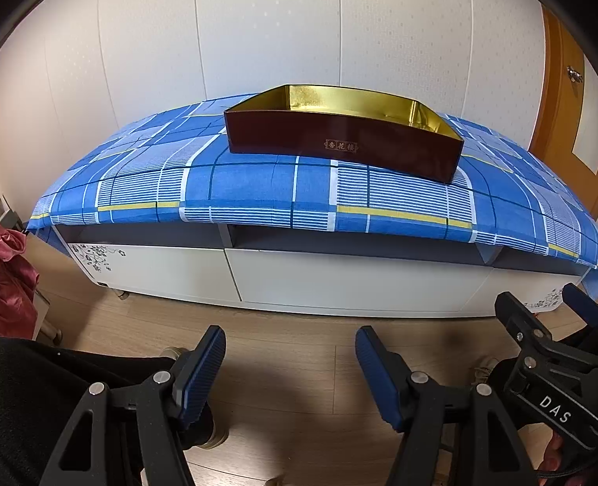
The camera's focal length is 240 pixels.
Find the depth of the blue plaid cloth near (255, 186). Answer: About 9.9 in.
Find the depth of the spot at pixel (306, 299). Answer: About 17.8 in.
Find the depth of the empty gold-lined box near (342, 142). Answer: About 9.3 in.
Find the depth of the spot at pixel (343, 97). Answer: About 17.1 in.
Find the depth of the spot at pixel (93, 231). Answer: About 15.8 in.
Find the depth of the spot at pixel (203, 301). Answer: About 19.7 in.
